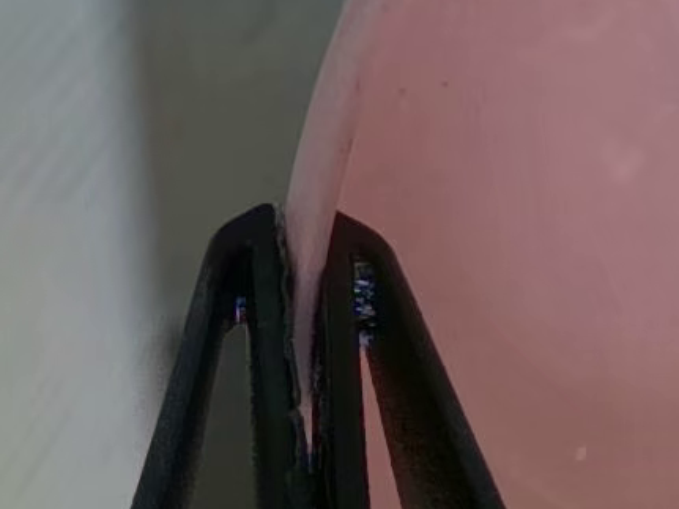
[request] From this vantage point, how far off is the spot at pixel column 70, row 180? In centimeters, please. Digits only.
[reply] 25.8
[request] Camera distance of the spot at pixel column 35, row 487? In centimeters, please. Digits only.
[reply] 26.9
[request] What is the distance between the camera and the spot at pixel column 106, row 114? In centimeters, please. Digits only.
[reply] 26.0
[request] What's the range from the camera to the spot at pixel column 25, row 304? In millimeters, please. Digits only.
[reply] 259
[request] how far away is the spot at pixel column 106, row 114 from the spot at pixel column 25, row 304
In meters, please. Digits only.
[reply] 0.053
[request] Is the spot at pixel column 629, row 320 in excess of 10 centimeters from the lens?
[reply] yes
